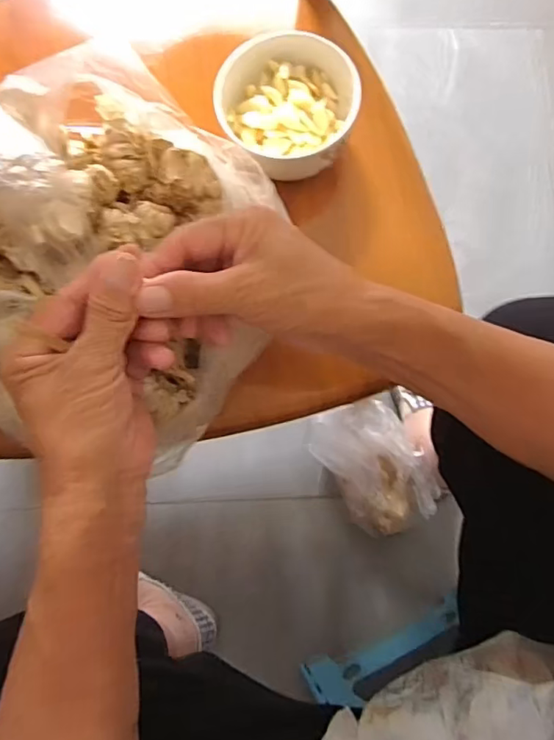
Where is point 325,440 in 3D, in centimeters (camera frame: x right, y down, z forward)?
(7.1, 10.2, 78.1)

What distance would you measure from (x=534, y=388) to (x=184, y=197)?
9.51 inches

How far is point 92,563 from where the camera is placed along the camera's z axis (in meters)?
0.264

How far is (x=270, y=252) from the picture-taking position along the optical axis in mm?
277

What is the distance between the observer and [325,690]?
2.349 feet

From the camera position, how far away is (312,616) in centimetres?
79.3

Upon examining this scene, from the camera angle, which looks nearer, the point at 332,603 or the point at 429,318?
the point at 429,318

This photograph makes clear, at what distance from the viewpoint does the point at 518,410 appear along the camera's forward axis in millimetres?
319

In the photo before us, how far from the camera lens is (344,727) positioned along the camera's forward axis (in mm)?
389

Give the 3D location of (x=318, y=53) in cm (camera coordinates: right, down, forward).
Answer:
(3.2, -24.5, 41.4)

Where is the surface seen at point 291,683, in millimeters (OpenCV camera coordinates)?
(21, 455, 777)

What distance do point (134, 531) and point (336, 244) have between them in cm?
26.6

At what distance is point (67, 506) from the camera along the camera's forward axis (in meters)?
0.258

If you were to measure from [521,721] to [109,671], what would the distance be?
0.757 feet

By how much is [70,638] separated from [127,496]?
0.234 ft

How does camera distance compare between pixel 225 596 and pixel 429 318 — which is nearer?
pixel 429 318

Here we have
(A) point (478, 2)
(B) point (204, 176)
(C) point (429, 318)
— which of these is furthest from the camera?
(A) point (478, 2)

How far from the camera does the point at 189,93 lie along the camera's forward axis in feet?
1.534

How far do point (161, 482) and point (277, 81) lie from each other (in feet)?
1.808

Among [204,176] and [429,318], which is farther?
[204,176]

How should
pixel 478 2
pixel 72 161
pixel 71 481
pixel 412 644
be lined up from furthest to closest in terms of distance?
1. pixel 478 2
2. pixel 412 644
3. pixel 72 161
4. pixel 71 481

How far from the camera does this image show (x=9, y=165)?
0.296 metres

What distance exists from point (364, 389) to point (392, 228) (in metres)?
0.132
